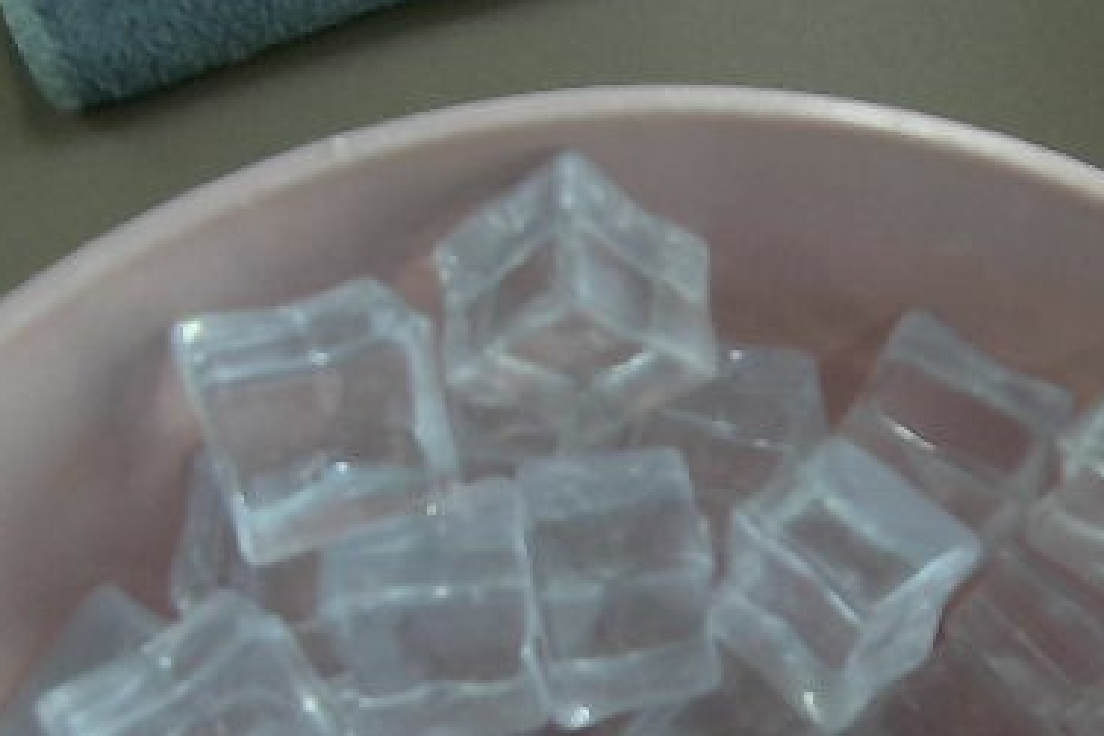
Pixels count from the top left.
(1) What's the camera depth reading for the ice seen at x=313, y=395?
A: 15 centimetres
B: 44 centimetres
C: 26 centimetres
D: 8 centimetres
Solution: A: 15 centimetres
